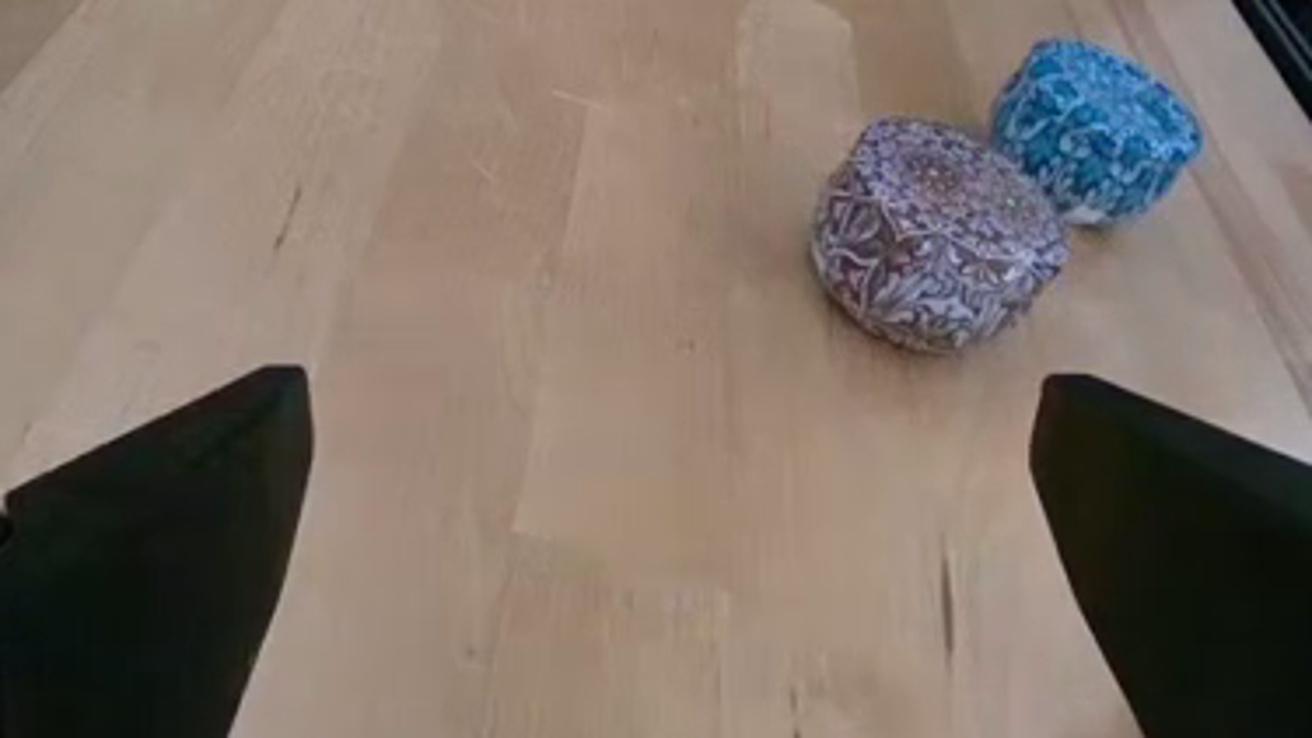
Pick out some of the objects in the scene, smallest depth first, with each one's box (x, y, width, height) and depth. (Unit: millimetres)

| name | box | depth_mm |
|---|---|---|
| brown patterned hacky sack | [812, 119, 255, 234] | 290 |
| blue patterned hacky sack | [990, 38, 214, 186] | 366 |

